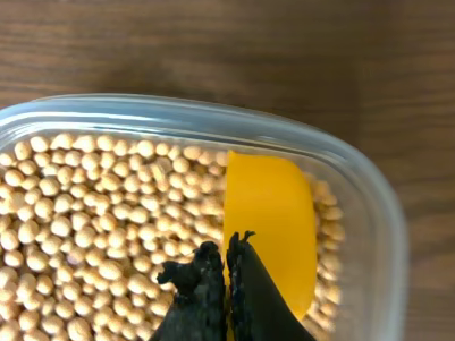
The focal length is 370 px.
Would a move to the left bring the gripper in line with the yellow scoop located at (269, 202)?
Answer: No
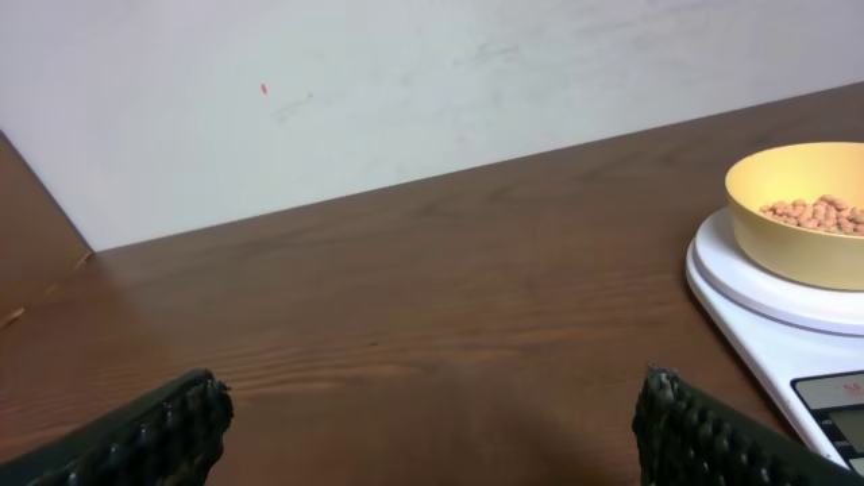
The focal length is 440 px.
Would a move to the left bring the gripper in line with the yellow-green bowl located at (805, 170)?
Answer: No
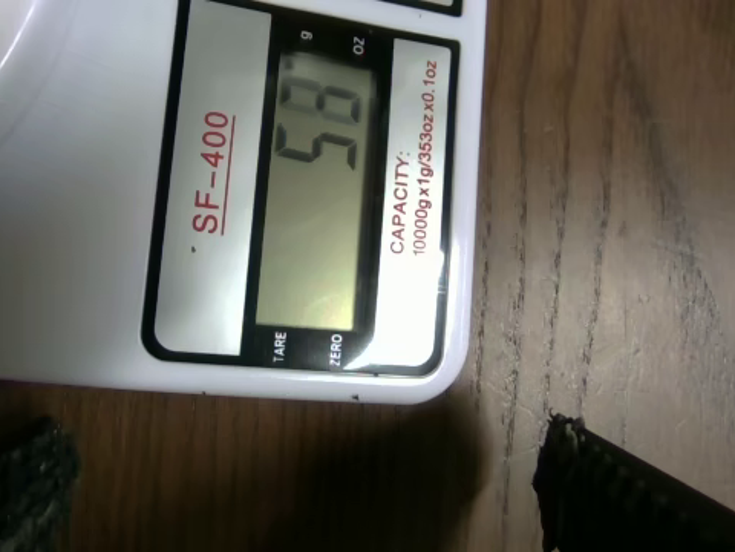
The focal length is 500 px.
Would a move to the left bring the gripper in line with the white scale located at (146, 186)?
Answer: Yes
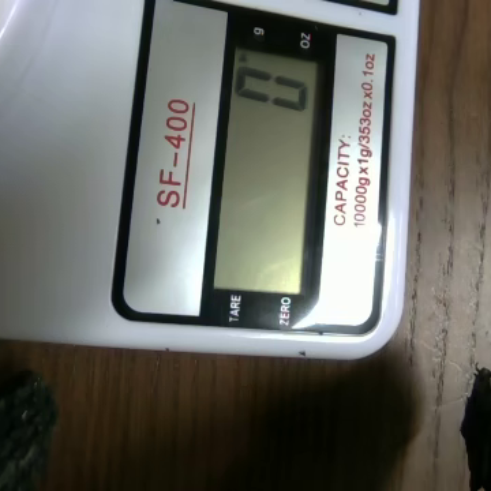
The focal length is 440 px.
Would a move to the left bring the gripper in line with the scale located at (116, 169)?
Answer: Yes
